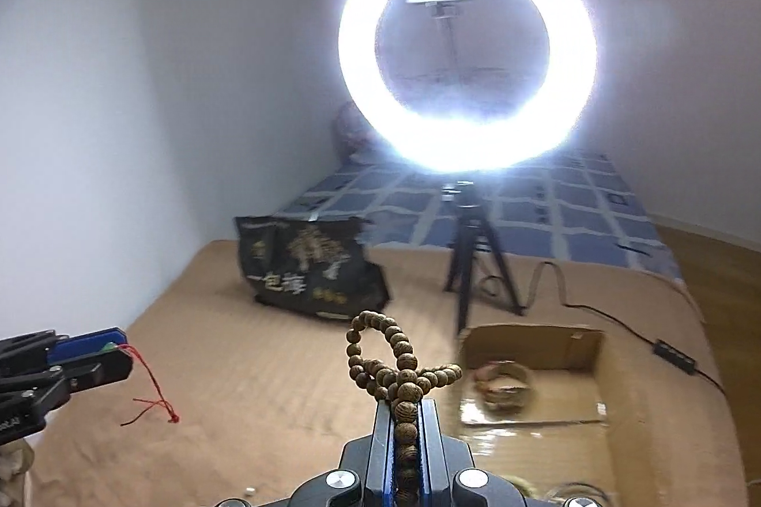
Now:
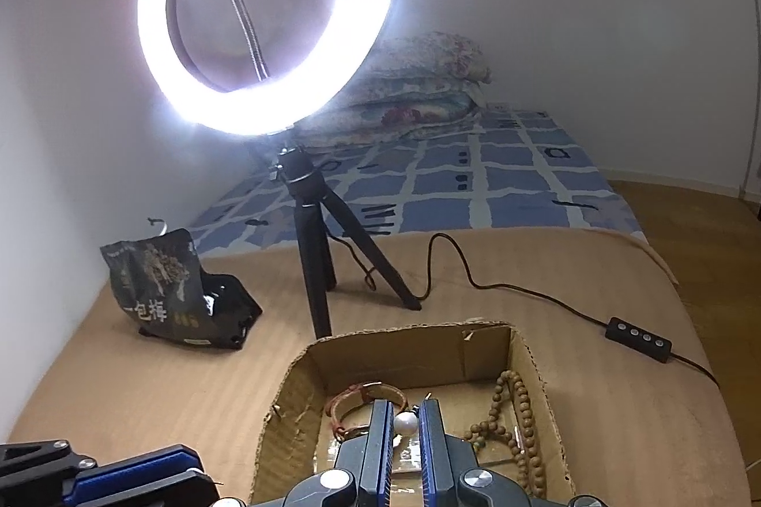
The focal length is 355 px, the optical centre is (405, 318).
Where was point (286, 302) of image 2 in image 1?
[411, 294]
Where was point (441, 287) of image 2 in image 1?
[538, 301]
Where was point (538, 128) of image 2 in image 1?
[599, 171]
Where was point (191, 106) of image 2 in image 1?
[385, 124]
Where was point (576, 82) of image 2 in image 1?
[636, 130]
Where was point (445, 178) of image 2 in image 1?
[527, 209]
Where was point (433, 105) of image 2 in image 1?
hidden
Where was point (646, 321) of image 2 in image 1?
[680, 346]
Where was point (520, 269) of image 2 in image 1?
[594, 296]
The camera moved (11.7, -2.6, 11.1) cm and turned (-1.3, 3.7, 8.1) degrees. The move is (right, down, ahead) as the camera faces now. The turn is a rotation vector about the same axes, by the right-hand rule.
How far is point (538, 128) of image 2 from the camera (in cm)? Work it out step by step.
In image 1: (599, 171)
Lens distortion: too large to triangulate
Depth ≈ 94.1 cm
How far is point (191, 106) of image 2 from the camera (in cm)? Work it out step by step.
In image 1: (385, 124)
Lens distortion: too large to triangulate
Depth ≈ 23.2 cm
